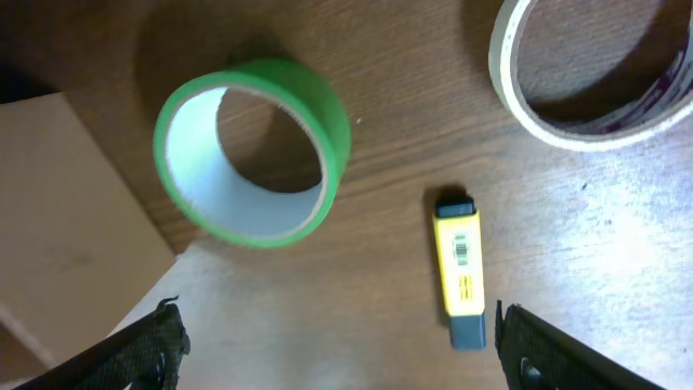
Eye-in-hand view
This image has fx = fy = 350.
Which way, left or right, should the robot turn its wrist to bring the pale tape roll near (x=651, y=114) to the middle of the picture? right
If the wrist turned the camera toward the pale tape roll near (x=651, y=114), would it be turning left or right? right
